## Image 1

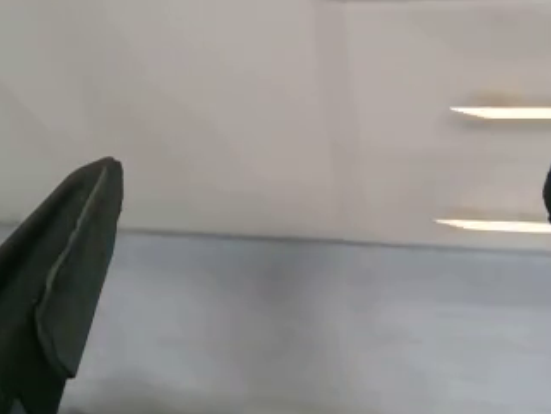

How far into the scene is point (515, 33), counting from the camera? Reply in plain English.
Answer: Roughly 467mm from the viewpoint.
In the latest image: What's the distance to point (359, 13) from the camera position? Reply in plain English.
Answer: About 476mm from the camera.
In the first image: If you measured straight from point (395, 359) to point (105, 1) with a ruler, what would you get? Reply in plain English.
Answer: Around 622mm, point to point.
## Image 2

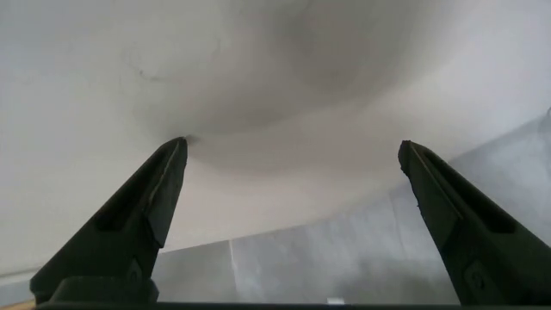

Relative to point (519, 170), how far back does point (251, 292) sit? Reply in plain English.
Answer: That's about 390mm.
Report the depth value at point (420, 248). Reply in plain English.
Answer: I'd say 608mm.
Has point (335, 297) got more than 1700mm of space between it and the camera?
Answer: No.
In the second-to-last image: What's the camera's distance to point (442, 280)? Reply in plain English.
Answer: 875mm, roughly.
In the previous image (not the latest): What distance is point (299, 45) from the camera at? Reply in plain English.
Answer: 519mm or so.
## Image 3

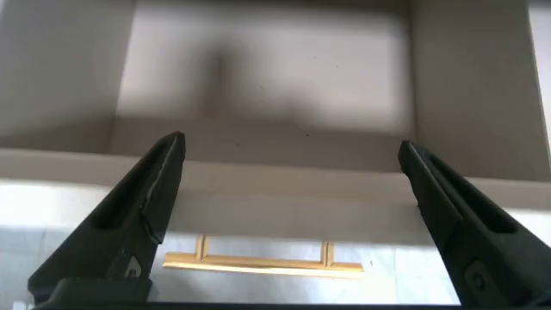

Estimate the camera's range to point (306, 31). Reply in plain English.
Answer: Roughly 318mm.
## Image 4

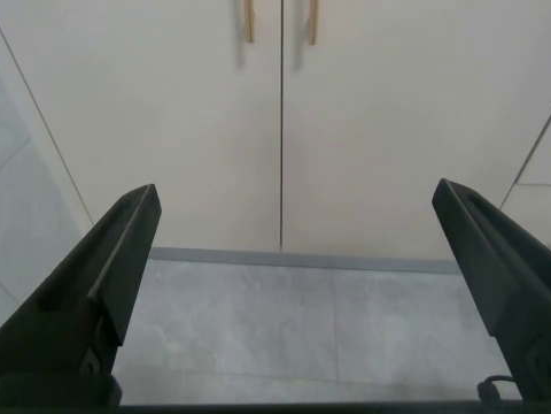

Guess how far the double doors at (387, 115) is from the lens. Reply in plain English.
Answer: That's 581mm.
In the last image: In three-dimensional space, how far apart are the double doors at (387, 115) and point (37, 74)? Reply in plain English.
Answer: Best guess: 542mm.
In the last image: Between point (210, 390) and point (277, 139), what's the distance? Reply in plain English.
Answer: About 490mm apart.
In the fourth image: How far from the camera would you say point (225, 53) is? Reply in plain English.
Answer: Around 528mm.
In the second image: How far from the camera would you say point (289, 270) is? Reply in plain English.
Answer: The depth is 823mm.
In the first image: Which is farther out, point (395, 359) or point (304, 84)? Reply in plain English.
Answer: Point (395, 359) lies farther out.
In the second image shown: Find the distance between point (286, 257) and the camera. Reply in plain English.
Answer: Depth: 835mm.
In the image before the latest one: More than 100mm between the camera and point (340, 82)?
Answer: Yes.
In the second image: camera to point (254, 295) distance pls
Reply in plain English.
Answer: 891mm from the camera.
